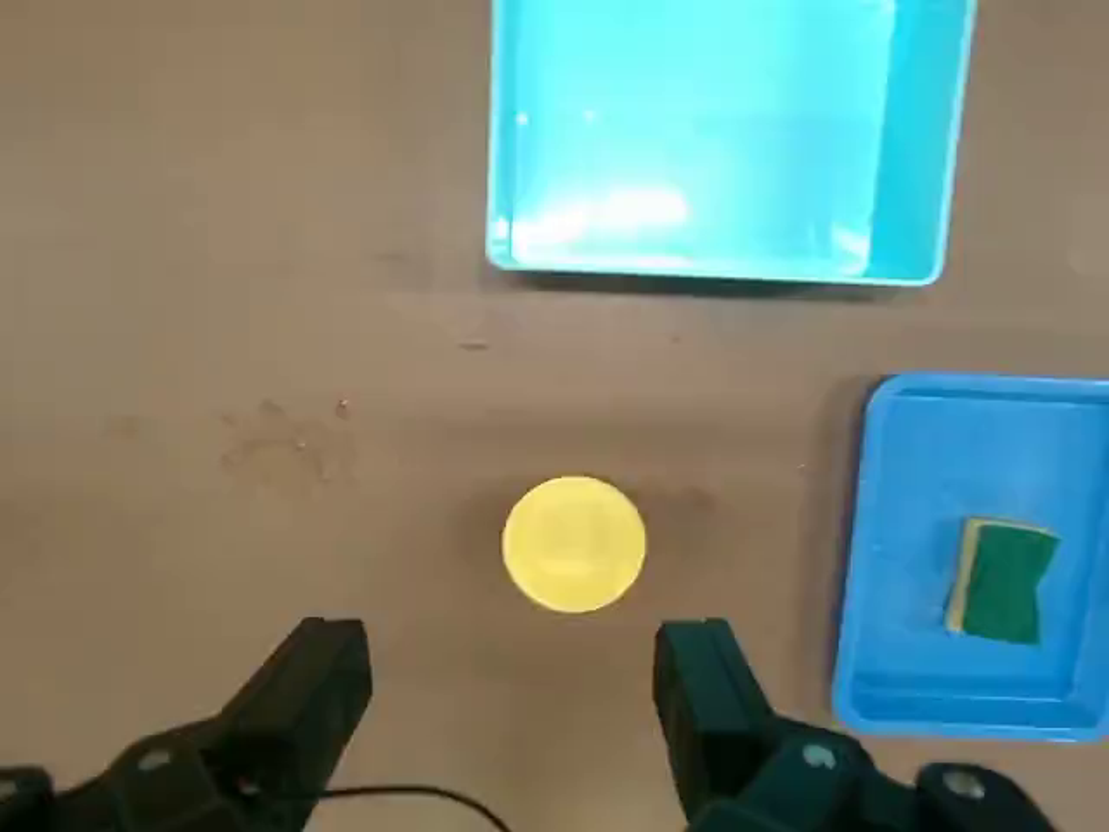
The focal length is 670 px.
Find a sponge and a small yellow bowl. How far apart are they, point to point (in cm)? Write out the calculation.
Sponge: at (1007, 555), depth ≈ 57.7 cm
Small yellow bowl: at (576, 536), depth ≈ 57.4 cm
Difference in the image plane ≈ 37.5 cm
Depth difference = 57.7 − 57.4 = 0.3 cm
Total distance = √(difference in the image plane² + depth difference²) = √(37.5² + 0.3²) = 37.5 cm
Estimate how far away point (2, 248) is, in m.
0.57
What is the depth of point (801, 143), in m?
0.55
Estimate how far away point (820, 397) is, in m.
0.58
